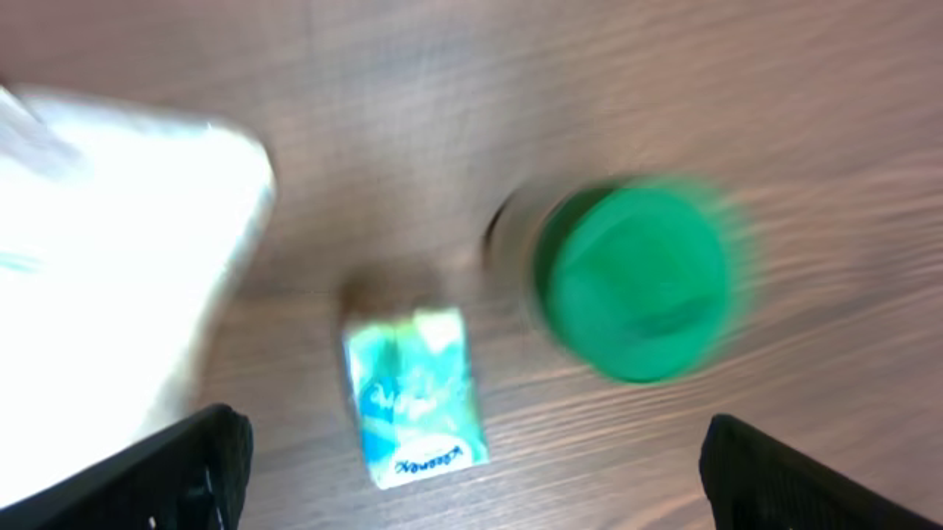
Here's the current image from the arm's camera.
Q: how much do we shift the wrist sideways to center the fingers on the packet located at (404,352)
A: 2.7 centimetres left
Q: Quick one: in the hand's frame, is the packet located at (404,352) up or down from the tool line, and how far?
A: 4.6 centimetres down
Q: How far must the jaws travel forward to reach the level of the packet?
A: 9.1 centimetres
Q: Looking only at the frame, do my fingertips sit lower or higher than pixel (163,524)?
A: higher
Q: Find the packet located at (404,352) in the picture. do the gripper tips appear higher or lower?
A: lower
